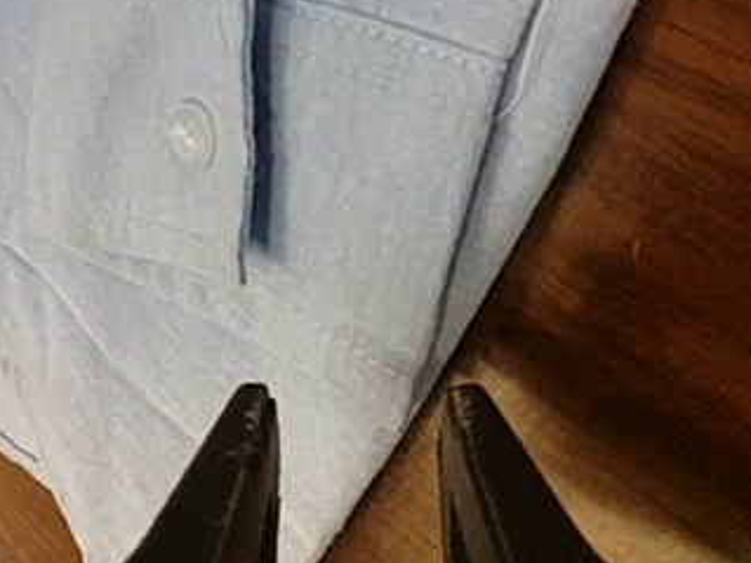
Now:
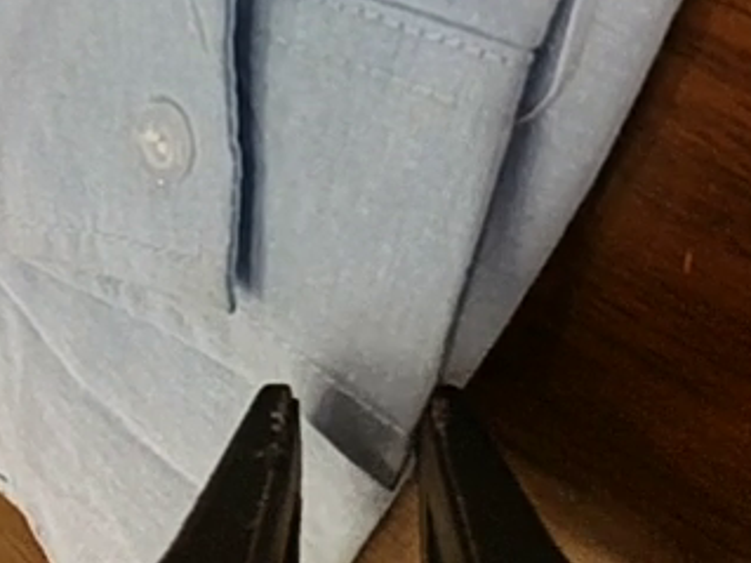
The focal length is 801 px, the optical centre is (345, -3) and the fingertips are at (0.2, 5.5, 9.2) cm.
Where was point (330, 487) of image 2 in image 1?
[340, 436]
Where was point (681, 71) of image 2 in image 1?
[628, 81]
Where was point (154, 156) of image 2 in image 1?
[182, 150]
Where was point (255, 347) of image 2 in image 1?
[276, 317]
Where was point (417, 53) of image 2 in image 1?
[412, 63]
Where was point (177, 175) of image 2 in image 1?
[201, 166]
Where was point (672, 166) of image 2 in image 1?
[619, 162]
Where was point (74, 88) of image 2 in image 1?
[115, 91]
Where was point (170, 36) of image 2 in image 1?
[199, 46]
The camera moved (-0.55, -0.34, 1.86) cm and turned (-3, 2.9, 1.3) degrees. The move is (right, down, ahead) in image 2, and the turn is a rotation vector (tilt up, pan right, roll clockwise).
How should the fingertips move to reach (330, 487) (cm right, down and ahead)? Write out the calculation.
Match in image 1: (340, 436)
Lens distortion: too large to triangulate
Estimated depth: about 10.6 cm
Right of the camera: about -0.2 cm
Down from the camera: about 7.4 cm
Offset = (right, down, depth) - fingertips = (-0.2, 7.4, 10.6) - (0.2, 5.5, 9.2) = (-0.4, 1.9, 1.4) cm
Between the fingers? no
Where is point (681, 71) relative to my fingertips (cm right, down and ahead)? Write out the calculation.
Match in image 1: (628, 81)
Lens distortion: significant, but it mostly cancels in the depth
Corrected for the turn = (628, 81) rotated by (3, -2.9, -1.3) degrees = (583, 32)
Disparity in x = 583 - 681 = -98 px
Pixels from centre = 583 - 345 = 238 px
Depth = (focal length * move right - pixels from centre * move ahead) / disparity = (801 * (-0.55) - 238 * 1.86) / (-98) = (-440.55 - 442.68) / (-98) = -883.23 / (-98) = 9.0 cm
Right of the camera: about 4.0 cm
Down from the camera: about 0.9 cm
Offset = (right, down, depth) - fingertips = (4.0, 0.9, 9.0) - (0.2, 5.5, 9.2) = (3.8, -4.6, -0.2) cm
Between the fingers? no
